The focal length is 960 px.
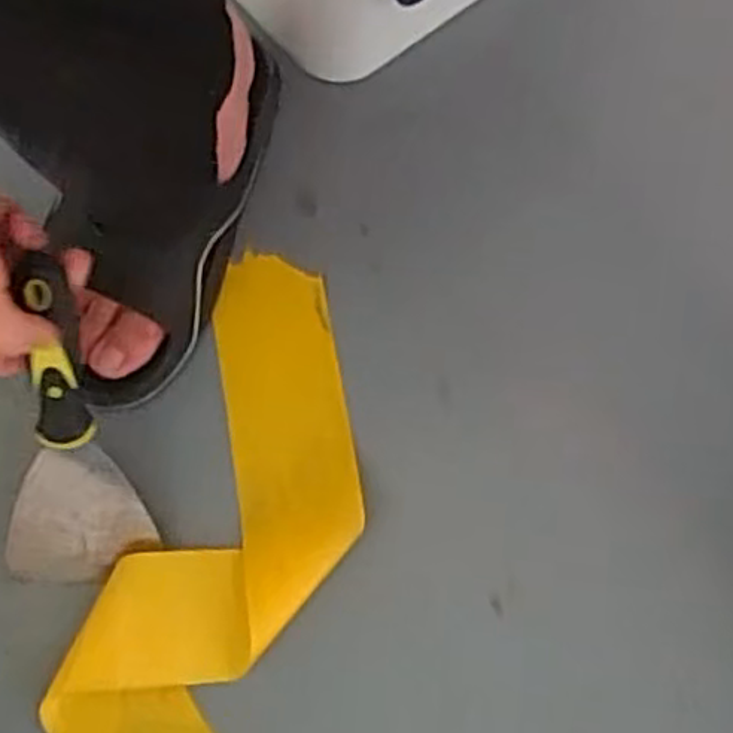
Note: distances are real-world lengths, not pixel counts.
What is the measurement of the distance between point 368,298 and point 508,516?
0.565 ft

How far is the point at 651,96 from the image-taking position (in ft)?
2.191

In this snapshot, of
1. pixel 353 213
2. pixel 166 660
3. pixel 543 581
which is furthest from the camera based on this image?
pixel 353 213

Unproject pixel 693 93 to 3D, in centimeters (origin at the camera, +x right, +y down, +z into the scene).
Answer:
(22.5, -18.8, 65.4)

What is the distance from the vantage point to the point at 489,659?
0.591 metres

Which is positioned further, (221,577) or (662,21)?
(662,21)

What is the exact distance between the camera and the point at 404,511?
0.620 m

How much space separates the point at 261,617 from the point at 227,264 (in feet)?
0.766

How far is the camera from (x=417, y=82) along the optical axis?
0.691 meters

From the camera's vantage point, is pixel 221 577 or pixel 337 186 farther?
pixel 337 186

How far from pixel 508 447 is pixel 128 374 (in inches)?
9.81

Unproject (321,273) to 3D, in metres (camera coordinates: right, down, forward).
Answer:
(-0.031, -0.063, 0.651)

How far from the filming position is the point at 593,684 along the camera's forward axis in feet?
1.912

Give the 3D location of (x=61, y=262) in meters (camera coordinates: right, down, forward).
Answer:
(-0.169, -0.057, 0.531)

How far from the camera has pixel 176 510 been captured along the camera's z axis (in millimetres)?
591

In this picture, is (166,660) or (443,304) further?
(443,304)

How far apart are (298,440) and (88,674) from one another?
18.1 centimetres

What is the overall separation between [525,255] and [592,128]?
0.104 meters

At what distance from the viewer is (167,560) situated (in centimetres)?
57.6

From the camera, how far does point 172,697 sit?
0.565m

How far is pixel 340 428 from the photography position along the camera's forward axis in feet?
2.014

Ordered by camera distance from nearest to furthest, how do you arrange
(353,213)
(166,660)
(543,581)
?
(166,660) → (543,581) → (353,213)

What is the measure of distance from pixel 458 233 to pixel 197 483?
9.77 inches
